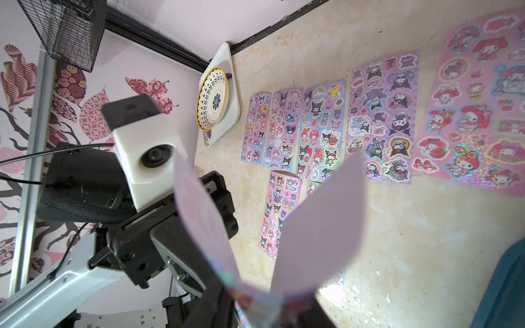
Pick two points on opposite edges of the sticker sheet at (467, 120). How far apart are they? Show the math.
Physical size: about 17.4 cm
Edges: (467, 22), (467, 183)
Size in the image = 183 - 22 = 161 px
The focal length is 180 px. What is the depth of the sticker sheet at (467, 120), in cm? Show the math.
Distance = focal length * physical size / size in the image = 180 * 17.4 / 161 = 19.5 cm
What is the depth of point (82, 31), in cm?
52.4
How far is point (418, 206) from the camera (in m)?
0.229
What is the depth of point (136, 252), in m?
0.138
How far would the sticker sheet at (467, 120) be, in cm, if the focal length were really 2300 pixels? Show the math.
Distance = focal length * physical size / size in the image = 2300 * 17.4 / 161 = 248.6 cm
